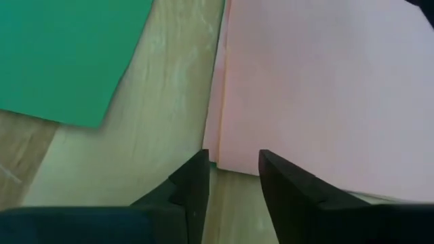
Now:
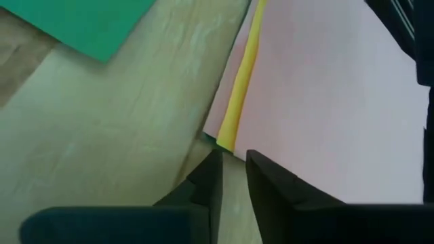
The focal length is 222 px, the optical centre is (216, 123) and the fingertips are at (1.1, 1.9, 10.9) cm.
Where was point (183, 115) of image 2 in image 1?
[181, 150]
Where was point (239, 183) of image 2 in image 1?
[256, 198]
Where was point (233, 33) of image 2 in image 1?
[212, 58]
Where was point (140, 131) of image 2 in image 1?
[143, 177]
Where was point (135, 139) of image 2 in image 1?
[141, 184]
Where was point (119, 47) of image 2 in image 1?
[108, 109]
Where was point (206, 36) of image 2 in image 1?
[186, 70]
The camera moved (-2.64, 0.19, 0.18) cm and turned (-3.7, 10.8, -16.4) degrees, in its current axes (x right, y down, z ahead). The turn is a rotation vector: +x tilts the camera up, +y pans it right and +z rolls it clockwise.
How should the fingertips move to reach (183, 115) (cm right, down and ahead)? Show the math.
In image 1: (181, 150)
Lens distortion: small
Without the rotation = (181, 150) rotated by (3.7, -10.8, 16.4) degrees = (133, 119)
Disparity in x = 133 - 183 = -50 px
Pixels from centre = 133 - 216 = -83 px
Depth = (focal length · move right - pixels from centre · move ahead) / disparity = (222 · (-2.64) - (-83) · 0.18) / (-50) = (-586.08 - (-14.94)) / (-50) = -571.14 / (-50) = 11.4 cm
Right of the camera = (x - centre x) · depth / focal length = (183 - 216) · 11.4 / 222 = -1.7 cm
Down from the camera = (y - centre y) · depth / focal length = (115 - 123) · 11.4 / 222 = -0.4 cm
Offset = (right, down, depth) - fingertips = (-1.7, -0.4, 11.4) - (1.1, 1.9, 10.9) = (-2.8, -2.3, 0.5) cm
Between the fingers? no
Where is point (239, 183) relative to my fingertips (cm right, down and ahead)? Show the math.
In image 1: (256, 198)
Lens distortion: small
Without the rotation = (256, 198) rotated by (3.7, -10.8, 16.4) degrees = (194, 184)
Disparity in x = 194 - 239 = -45 px
Pixels from centre = 194 - 216 = -22 px
Depth = (focal length · move right - pixels from centre · move ahead) / disparity = (222 · (-2.64) - (-22) · 0.18) / (-45) = (-586.08 - (-3.96)) / (-45) = -582.12 / (-45) = 12.9 cm
Right of the camera = (x - centre x) · depth / focal length = (239 - 216) · 12.9 / 222 = 1.3 cm
Down from the camera = (y - centre y) · depth / focal length = (183 - 123) · 12.9 / 222 = 3.5 cm
Offset = (right, down, depth) - fingertips = (1.3, 3.5, 12.9) - (1.1, 1.9, 10.9) = (0.2, 1.6, 2.0) cm
Between the fingers? no
